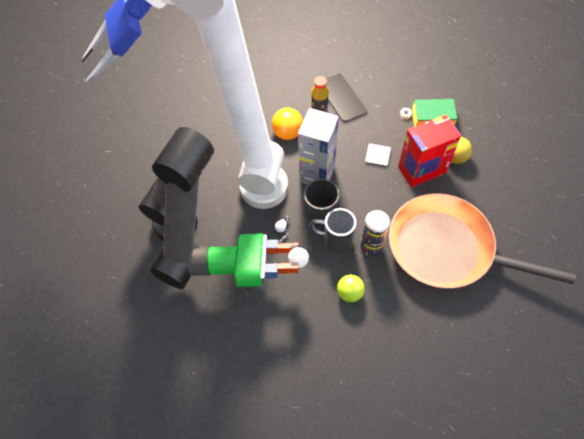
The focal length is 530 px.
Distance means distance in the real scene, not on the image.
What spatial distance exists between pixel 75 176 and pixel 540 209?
117.0cm

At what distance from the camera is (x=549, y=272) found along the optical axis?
1.146 m

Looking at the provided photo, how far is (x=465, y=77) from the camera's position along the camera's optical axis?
149.8cm

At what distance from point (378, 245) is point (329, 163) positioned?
233mm

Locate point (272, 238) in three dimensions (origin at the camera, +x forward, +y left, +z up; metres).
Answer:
(1.279, 0.048, -0.046)

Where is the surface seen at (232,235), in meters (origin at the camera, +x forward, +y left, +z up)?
(1.286, 0.145, -0.038)

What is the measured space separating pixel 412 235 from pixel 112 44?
768 mm

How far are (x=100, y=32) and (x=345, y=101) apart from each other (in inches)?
25.92

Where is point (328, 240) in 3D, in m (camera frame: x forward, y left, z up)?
(1.221, -0.085, -0.048)

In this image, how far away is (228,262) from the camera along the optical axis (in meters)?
1.110

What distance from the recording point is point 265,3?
1664 mm

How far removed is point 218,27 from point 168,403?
747mm

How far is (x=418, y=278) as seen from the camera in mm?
1177

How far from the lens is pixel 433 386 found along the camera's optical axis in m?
1.104

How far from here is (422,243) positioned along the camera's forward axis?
49.47 inches

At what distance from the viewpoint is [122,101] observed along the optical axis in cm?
149.6

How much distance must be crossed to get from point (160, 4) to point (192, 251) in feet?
1.580

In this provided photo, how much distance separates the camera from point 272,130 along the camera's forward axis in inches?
56.41
